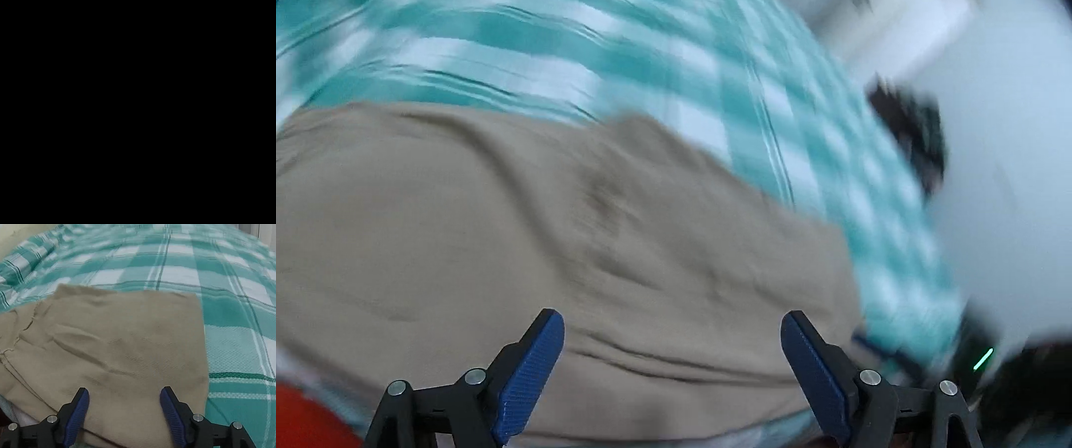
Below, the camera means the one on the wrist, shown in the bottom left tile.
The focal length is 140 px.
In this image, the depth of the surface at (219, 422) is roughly 9.8 cm.
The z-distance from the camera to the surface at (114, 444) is 8.8 cm.
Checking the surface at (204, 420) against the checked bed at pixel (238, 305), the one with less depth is the surface at (204, 420).
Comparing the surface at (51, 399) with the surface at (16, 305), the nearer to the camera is the surface at (51, 399).
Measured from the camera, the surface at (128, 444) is 8.3 cm away.
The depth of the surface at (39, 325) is 21.6 cm.
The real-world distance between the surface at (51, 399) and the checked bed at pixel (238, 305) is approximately 30.0 cm.
